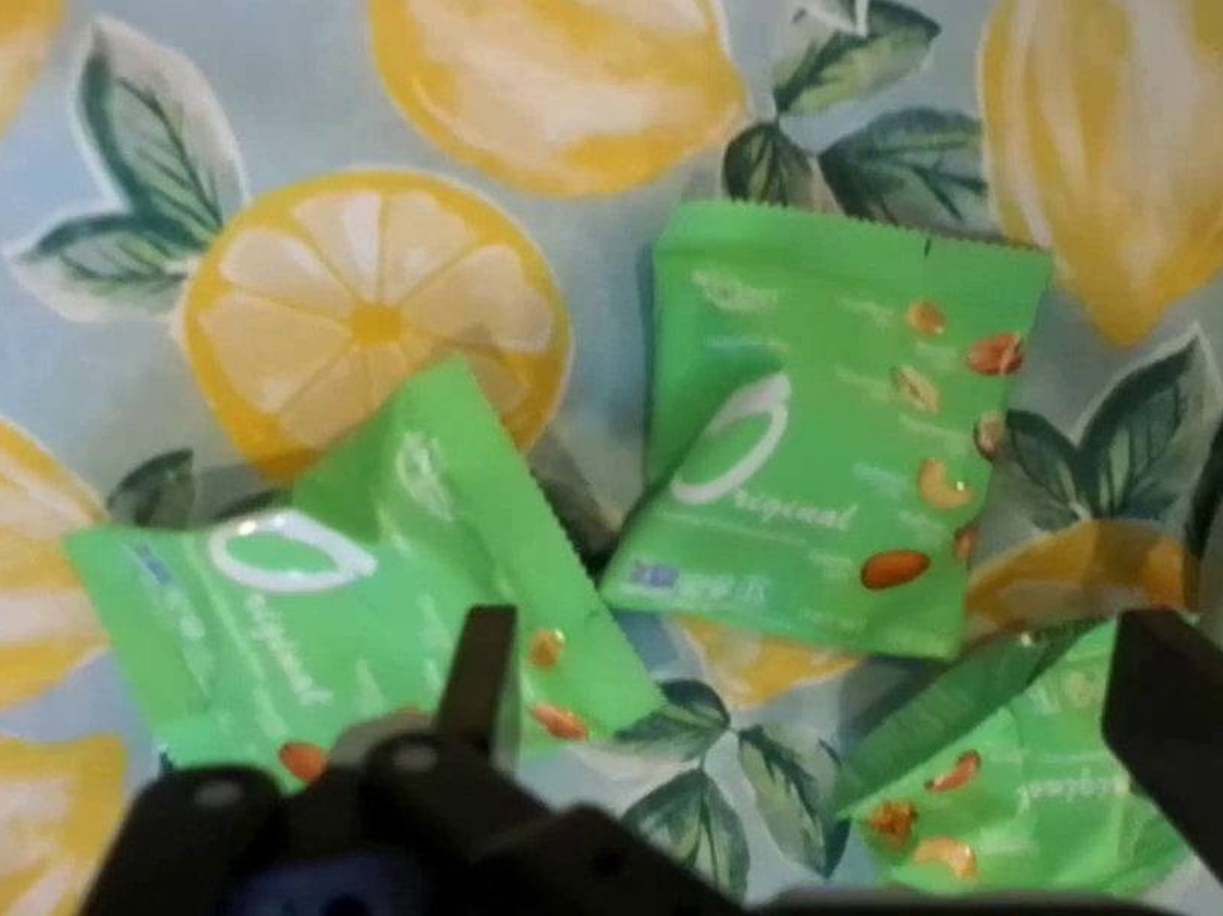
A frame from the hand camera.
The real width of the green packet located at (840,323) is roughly 7.3 centimetres.
